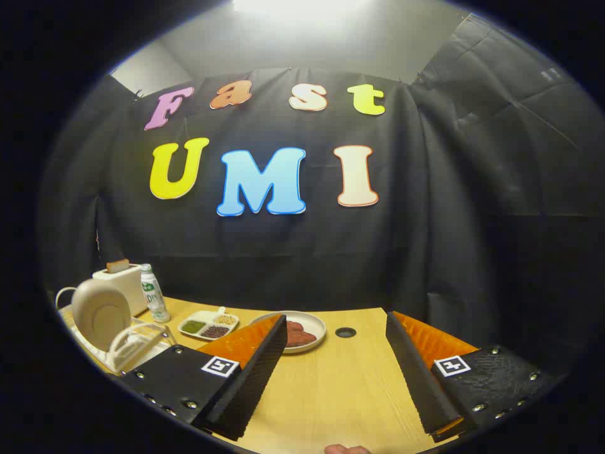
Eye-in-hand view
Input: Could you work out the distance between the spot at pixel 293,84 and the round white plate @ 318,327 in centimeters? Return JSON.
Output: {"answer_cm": 114.8}
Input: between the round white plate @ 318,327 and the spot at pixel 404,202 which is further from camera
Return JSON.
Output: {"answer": "spot at pixel 404,202"}
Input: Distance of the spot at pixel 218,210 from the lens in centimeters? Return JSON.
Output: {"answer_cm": 74.2}
